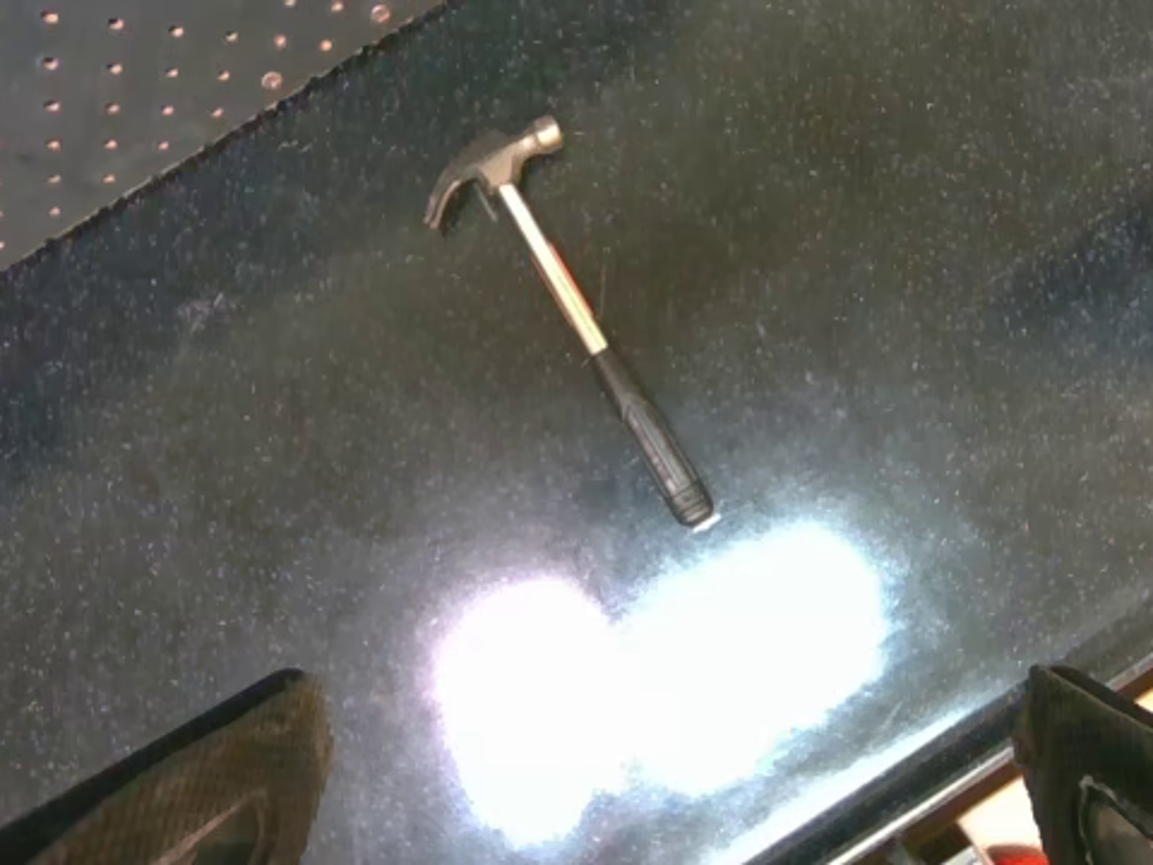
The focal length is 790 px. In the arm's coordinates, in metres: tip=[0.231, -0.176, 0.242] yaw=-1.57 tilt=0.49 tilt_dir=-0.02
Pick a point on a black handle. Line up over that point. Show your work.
Black handle: pixel (685, 493)
Going straight down, the gripper lands at: (670, 509)
Offset right in the image ≈ 0.006 m
Offset up in the image ≈ 0.007 m
Image right, in the arm's axes = (cos(yaw), sin(yaw)) = (cos(-1.57), sin(-1.57)) = (0.001, -1.000)
Image up, in the arm's axes = (-sin(yaw), cos(yaw)) = (1.000, 0.001)
Move = offset right · image right + offset up · image up = 0.006 · (0.001, -1.000) + 0.007 · (1.000, 0.001) = (0.007, -0.006) m
New position = tip + move = (0.231, -0.176) + (0.007, -0.006) = (0.238, -0.182) m
Distance to move = √(0.007² + (-0.006)²) = 0.009 m
Already lined up (within 0.02 m)? 0.009 < 0.02, so yes
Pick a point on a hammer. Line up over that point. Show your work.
Hammer: pixel (493, 157)
Going straight down, the gripper lands at: (670, 509)
Offset right in the image ≈ -0.077 m
Offset up in the image ≈ 0.144 m
Image right, in the arm's axes = (cos(yaw), sin(yaw)) = (cos(-1.57), sin(-1.57)) = (0.001, -1.000)
Image up, in the arm's axes = (-sin(yaw), cos(yaw)) = (1.000, 0.001)
Move = offset right · image right + offset up · image up = -0.077 · (0.001, -1.000) + 0.144 · (1.000, 0.001) = (0.144, 0.077) m
New position = tip + move = (0.231, -0.176) + (0.144, 0.077) = (0.375, -0.099) m
Distance to move = √(0.144² + 0.077²) = 0.163 m
Already lined up (within 0.02 m)? 0.163 ≥ 0.02, so no
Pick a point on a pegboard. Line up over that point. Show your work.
Pegboard: pixel (70, 92)
Going straight down, the gripper lands at: (670, 509)
Offset right in the image ≈ -0.221 m
Offset up in the image ≈ 0.148 m
Image right, in the arm's axes = (cos(yaw), sin(yaw)) = (cos(-1.57), sin(-1.57)) = (0.001, -1.000)
Image up, in the arm's axes = (-sin(yaw), cos(yaw)) = (1.000, 0.001)
Move = offset right · image right + offset up · image up = -0.221 · (0.001, -1.000) + 0.148 · (1.000, 0.001) = (0.148, 0.221) m
New position = tip + move = (0.231, -0.176) + (0.148, 0.221) = (0.379, 0.045) m
Distance to move = √(0.148² + 0.221²) = 0.266 m
Already lined up (within 0.02 m)? 0.266 ≥ 0.02, so no
